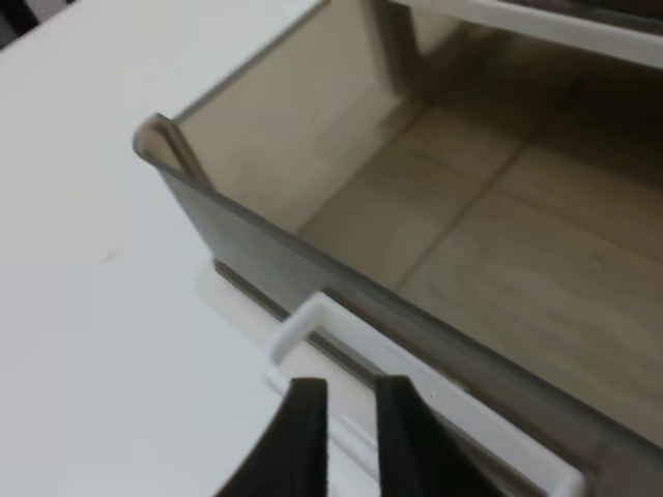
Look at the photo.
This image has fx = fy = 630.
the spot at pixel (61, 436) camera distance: 29.1 centimetres
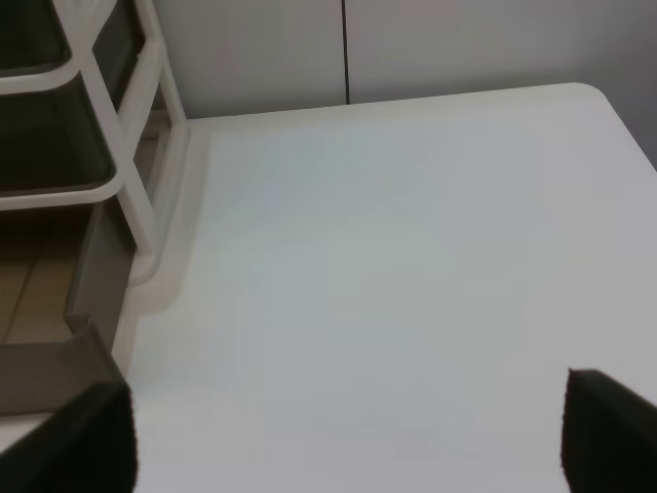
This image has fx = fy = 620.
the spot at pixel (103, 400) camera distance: 10.6 centimetres
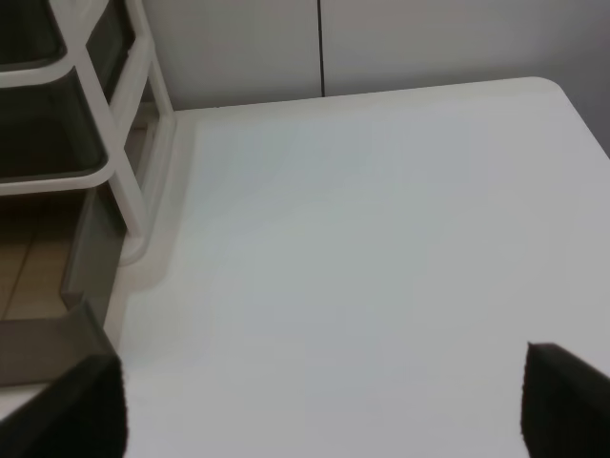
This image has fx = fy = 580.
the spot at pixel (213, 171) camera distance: 59.3 centimetres
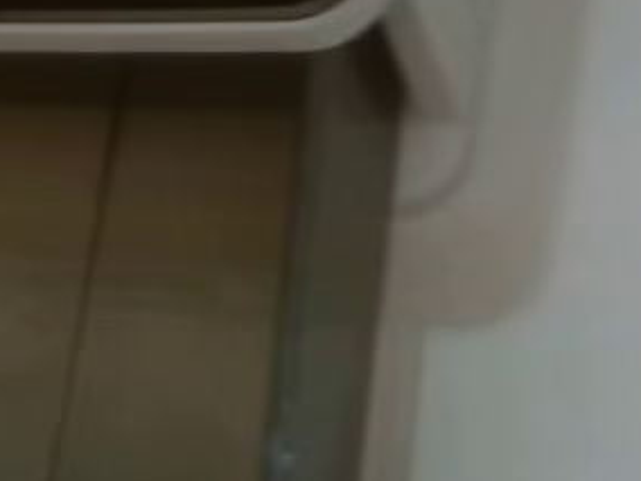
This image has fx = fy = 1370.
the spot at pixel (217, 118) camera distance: 39.8 centimetres
